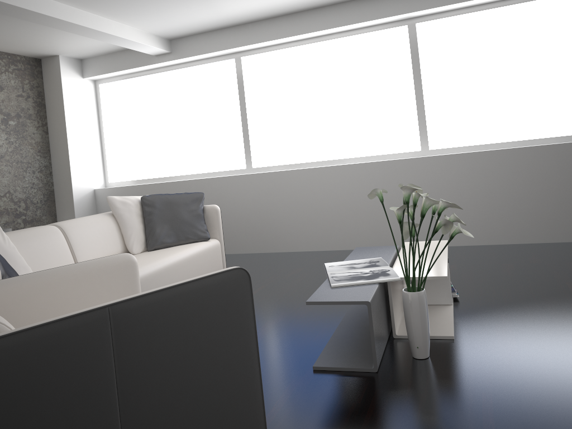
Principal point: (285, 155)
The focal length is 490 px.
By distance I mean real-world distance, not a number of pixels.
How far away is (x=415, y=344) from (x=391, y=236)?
265 centimetres

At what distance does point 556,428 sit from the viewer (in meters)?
1.62

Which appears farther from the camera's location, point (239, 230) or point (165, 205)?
point (239, 230)

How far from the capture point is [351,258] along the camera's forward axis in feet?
10.1

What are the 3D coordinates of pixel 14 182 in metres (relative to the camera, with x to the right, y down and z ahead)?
(-2.99, 0.30, 5.41)

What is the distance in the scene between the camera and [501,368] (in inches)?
81.8

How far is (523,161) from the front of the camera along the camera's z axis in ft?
14.5

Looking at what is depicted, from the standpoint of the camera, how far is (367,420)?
1.78m

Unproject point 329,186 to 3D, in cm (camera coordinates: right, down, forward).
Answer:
(45, 32, 507)

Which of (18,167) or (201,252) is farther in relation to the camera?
(18,167)

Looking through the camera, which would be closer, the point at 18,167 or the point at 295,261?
the point at 295,261

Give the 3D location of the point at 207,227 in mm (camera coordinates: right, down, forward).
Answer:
(-672, 618, 4211)

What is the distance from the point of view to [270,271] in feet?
14.5

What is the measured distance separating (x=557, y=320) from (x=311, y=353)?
1283 mm

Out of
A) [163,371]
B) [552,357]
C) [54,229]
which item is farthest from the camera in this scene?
[54,229]

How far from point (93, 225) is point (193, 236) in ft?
2.58

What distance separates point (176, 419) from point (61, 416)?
1.03 feet

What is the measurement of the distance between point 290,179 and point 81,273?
11.4 ft

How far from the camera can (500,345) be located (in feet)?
7.58

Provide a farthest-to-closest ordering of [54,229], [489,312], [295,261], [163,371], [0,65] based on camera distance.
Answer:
1. [0,65]
2. [295,261]
3. [54,229]
4. [489,312]
5. [163,371]

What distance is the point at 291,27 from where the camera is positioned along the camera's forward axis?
517 centimetres

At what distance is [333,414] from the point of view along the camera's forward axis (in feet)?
6.07

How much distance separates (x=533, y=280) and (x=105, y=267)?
9.06ft
